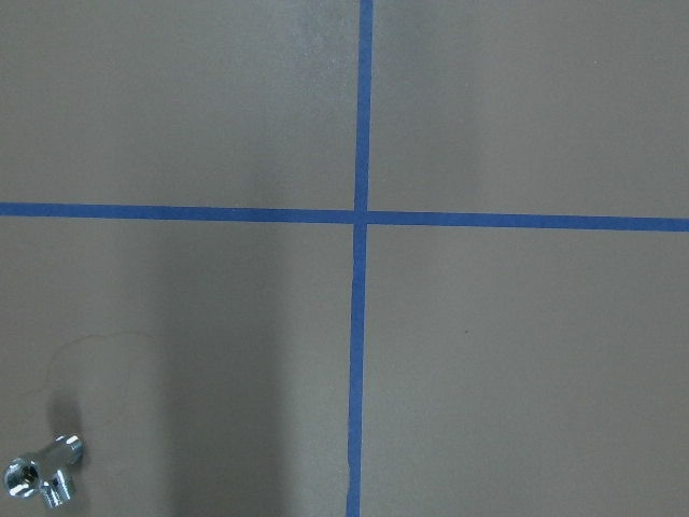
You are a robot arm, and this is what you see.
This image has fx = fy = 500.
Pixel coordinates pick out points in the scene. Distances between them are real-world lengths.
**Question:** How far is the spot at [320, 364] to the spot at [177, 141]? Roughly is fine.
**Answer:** 20 cm

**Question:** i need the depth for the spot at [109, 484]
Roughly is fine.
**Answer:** 37 cm

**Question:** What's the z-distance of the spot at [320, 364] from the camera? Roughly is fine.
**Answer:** 37 cm

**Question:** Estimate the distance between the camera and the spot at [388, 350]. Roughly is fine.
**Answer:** 37 cm

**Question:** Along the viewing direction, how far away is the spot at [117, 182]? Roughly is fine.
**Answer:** 37 cm

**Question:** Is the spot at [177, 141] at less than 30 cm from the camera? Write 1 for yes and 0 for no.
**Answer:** 0

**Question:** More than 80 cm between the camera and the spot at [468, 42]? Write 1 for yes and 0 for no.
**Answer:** 0

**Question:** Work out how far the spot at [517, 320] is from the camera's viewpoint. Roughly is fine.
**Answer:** 37 cm

